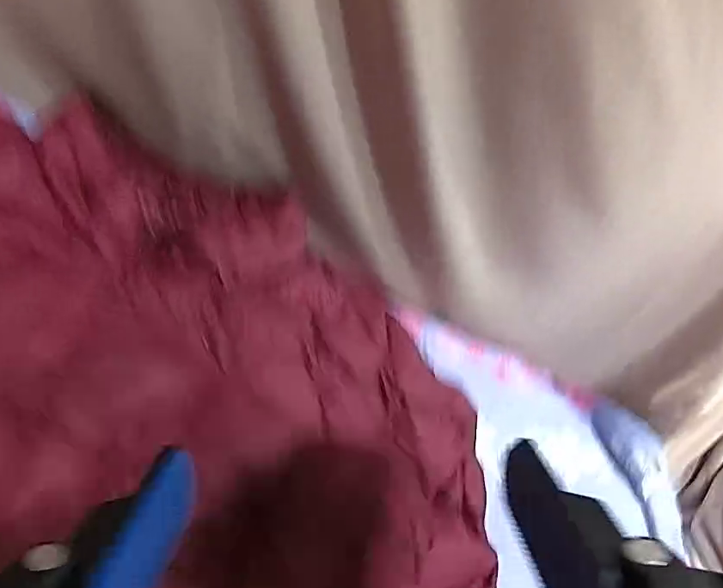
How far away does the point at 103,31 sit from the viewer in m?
0.267

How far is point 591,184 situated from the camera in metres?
0.372

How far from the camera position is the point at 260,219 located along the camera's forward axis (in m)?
0.312

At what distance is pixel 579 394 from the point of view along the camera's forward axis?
519 mm

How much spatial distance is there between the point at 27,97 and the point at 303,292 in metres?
0.228

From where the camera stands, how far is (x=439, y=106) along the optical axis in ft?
1.024

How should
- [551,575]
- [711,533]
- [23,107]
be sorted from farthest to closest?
[711,533], [23,107], [551,575]

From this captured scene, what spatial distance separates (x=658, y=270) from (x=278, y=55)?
38.8 cm

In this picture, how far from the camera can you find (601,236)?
1.349 feet

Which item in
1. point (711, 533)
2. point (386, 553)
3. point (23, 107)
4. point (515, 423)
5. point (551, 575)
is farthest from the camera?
point (711, 533)

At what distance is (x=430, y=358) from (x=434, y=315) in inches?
2.04

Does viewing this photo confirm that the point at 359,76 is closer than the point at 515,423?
Yes

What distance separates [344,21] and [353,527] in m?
0.268

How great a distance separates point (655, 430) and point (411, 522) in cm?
49.5

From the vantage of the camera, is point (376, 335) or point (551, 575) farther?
point (376, 335)

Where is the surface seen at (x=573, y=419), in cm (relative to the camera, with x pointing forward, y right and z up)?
(48.3, 21.0, -12.2)

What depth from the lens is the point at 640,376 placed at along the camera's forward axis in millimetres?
559

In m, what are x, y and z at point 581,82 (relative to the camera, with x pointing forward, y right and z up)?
(0.311, 0.146, 0.140)

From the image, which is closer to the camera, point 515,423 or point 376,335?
point 376,335

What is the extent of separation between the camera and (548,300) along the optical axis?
1.487ft

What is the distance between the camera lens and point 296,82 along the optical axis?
0.980 ft

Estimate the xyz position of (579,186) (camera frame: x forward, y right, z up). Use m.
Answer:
(0.374, 0.166, 0.082)

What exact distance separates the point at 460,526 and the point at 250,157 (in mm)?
263
